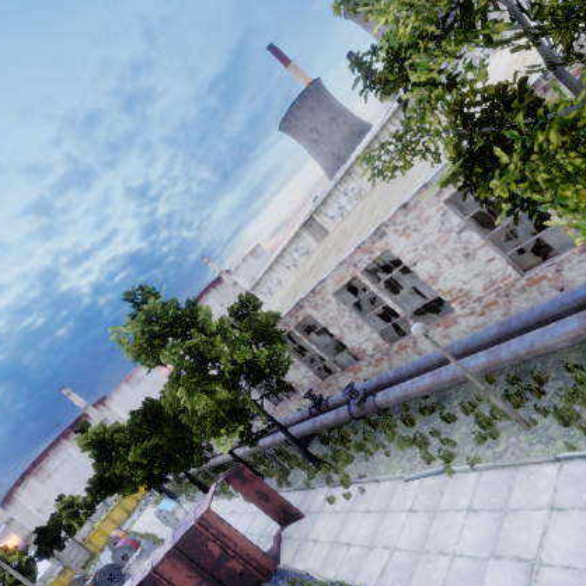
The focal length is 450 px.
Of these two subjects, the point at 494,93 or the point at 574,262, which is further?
the point at 574,262

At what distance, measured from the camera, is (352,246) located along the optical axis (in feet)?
51.4

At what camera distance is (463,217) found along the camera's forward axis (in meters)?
12.6

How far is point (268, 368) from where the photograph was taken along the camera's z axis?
16.6m

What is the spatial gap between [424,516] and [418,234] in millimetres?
7775

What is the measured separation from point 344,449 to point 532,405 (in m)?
8.59

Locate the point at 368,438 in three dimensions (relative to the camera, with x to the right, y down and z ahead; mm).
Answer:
(2611, 5078, 15335)

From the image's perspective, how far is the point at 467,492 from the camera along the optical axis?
976 cm

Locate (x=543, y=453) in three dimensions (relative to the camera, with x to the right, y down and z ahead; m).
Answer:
(5.04, 3.25, 8.81)

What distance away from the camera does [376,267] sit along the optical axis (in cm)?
2020

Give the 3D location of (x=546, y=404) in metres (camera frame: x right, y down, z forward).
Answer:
(5.63, 2.50, 9.79)

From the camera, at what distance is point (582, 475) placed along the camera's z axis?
7.70 m

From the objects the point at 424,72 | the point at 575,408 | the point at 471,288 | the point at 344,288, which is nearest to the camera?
the point at 424,72

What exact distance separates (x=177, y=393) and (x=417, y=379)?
8.14m

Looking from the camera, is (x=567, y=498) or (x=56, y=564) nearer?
(x=567, y=498)

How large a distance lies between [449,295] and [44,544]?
7228cm

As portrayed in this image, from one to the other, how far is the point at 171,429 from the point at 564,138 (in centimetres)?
2002

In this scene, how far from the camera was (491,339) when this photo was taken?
455 inches

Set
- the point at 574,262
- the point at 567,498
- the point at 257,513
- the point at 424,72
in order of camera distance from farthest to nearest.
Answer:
the point at 257,513 > the point at 574,262 > the point at 567,498 > the point at 424,72

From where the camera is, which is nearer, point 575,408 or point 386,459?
point 575,408

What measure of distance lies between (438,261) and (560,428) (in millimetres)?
6208

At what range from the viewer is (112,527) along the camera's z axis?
58.7m

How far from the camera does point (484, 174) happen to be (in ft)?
18.7
